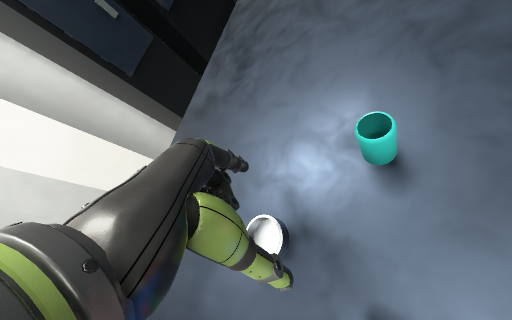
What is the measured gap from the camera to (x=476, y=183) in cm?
16.2

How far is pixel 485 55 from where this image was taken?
192 millimetres

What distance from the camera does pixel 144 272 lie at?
0.063m

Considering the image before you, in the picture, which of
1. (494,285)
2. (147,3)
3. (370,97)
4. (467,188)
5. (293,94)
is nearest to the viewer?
(494,285)

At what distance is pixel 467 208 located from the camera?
159 mm

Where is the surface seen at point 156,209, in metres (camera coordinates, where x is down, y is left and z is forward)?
(0.019, 0.039, 0.076)

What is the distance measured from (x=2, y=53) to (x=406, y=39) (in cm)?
200.3

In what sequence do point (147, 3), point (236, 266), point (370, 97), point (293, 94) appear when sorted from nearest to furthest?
1. point (236, 266)
2. point (370, 97)
3. point (293, 94)
4. point (147, 3)

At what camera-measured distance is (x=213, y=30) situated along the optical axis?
1684 mm

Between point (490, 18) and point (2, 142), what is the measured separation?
70.33 inches

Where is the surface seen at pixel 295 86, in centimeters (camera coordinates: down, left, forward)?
(-11.9, -6.4, 31.7)

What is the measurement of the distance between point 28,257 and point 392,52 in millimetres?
342

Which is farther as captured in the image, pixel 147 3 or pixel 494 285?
pixel 147 3

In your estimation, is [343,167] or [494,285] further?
[343,167]

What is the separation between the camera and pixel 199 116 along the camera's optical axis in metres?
0.448

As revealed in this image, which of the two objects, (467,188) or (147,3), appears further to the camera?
(147,3)

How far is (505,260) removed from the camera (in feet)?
0.457

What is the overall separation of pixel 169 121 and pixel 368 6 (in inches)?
69.16

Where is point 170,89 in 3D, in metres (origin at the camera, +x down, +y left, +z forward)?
(-0.525, 0.636, 1.457)

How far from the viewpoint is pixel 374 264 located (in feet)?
0.585

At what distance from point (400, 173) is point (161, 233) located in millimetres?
216

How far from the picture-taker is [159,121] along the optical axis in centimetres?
188.4

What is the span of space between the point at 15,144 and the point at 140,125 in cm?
80.9
